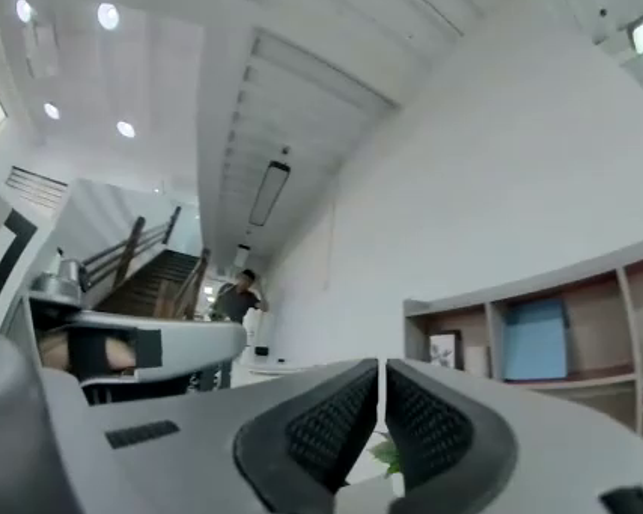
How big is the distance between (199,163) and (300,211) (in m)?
1.390

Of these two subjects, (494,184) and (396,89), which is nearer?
(494,184)

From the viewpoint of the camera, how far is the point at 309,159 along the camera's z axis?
2.214 m

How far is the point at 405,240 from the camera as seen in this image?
3.325 ft

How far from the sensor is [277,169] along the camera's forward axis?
6.247 feet

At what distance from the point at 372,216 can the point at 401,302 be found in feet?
2.047

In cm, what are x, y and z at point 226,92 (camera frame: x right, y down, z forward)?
(-73.4, -113.4, 141.1)

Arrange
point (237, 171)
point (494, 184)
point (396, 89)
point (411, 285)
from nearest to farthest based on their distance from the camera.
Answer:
point (494, 184) → point (411, 285) → point (396, 89) → point (237, 171)

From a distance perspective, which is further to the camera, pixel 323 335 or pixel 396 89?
pixel 323 335

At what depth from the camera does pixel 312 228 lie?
2.524 metres

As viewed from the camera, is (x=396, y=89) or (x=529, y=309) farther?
(x=396, y=89)

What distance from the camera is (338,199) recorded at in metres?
2.025

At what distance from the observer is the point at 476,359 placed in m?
0.466

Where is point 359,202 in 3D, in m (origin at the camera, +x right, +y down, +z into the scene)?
(0.263, -0.394, 1.595)

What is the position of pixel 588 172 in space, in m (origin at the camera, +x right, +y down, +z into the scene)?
(0.695, -0.232, 0.314)

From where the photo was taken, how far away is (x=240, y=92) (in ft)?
5.295

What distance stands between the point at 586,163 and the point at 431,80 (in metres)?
1.198

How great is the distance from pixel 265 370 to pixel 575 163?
4.959 ft

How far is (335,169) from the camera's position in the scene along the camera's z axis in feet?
7.494

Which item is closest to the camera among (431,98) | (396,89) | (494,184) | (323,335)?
(494,184)

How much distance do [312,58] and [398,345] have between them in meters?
1.861

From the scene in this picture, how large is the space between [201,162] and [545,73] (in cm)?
264.8

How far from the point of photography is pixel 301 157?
7.230ft
